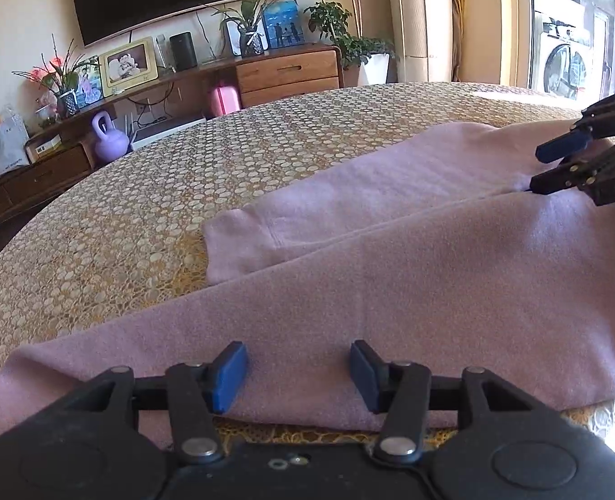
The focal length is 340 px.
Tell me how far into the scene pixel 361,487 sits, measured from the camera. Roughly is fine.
About 5 centimetres.
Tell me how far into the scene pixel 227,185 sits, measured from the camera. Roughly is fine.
About 33 centimetres.
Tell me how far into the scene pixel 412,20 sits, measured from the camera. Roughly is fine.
About 139 centimetres.
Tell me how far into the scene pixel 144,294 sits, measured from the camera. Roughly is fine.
About 22 centimetres.
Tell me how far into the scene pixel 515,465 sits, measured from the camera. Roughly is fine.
About 5 centimetres.
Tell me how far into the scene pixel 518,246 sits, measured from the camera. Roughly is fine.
About 19 centimetres.
